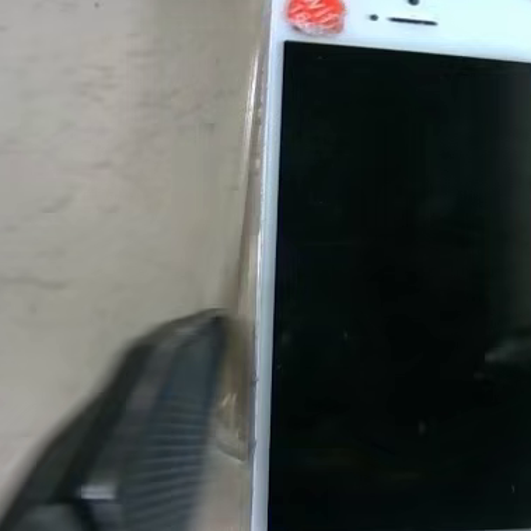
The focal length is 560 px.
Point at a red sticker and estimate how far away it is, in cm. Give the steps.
Position in the image: (317, 10)
Endpoints: (286, 11), (345, 11)
Size in the image = 345 - 286 = 59 px
True size ≈ 1.1 cm
Depth = focal length · true size / size in the image = 560 · 1.1 / 59 = 10.4 cm
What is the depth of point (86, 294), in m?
0.104
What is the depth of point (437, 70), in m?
0.104
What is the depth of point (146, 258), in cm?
10.7
